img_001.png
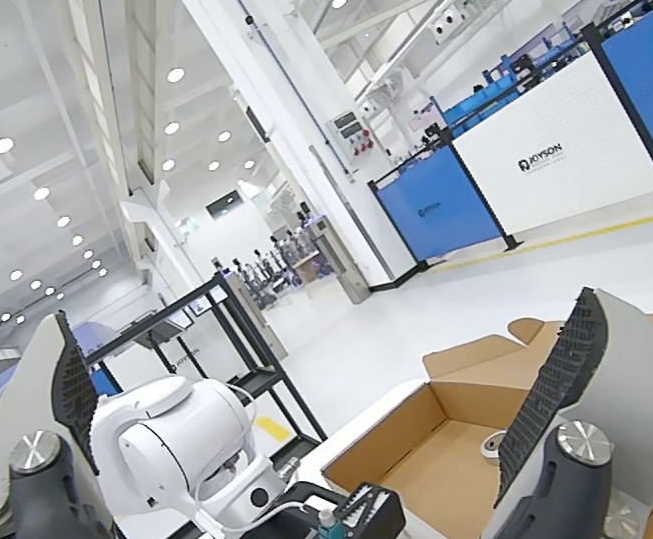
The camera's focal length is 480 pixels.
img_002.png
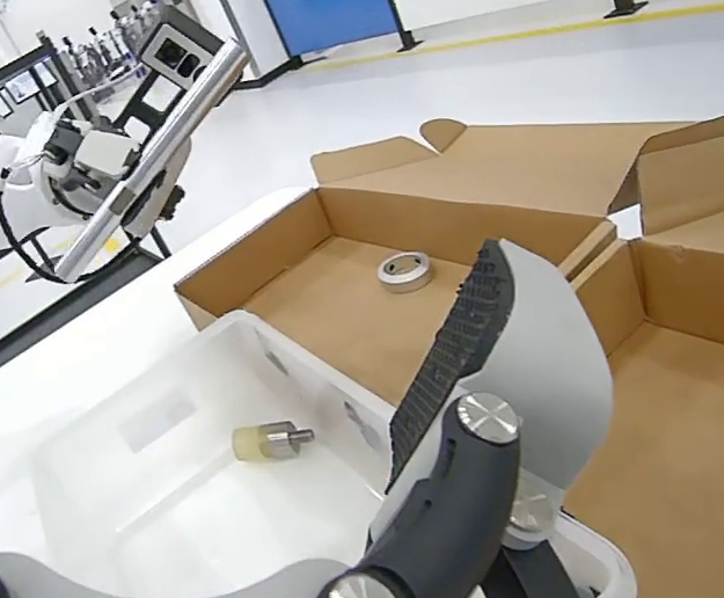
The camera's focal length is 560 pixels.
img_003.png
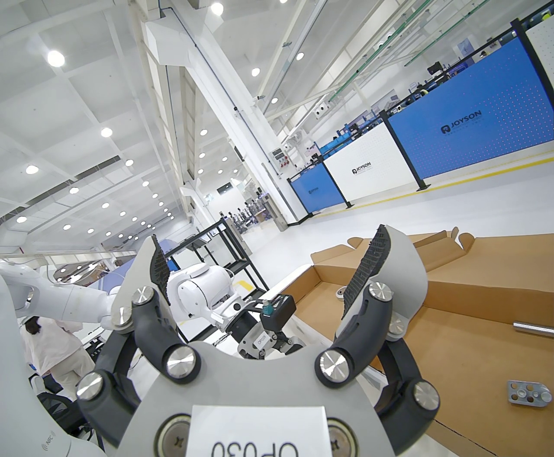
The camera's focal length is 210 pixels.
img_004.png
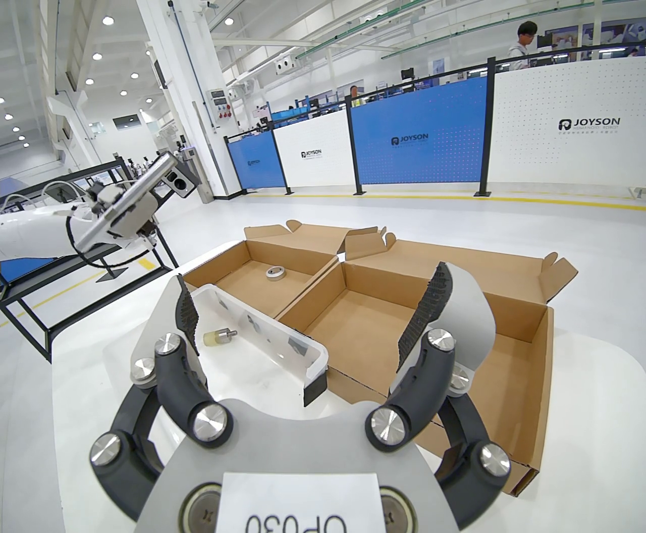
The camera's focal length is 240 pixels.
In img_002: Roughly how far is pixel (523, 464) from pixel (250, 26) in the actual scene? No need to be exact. 15 feet
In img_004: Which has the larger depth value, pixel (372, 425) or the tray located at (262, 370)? the tray located at (262, 370)
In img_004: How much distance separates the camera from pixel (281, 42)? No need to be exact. 16 feet
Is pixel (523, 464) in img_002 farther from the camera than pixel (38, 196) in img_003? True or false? false
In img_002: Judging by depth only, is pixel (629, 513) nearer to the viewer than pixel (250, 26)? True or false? true
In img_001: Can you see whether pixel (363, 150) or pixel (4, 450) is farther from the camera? pixel (363, 150)
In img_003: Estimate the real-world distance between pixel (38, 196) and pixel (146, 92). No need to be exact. 10 feet
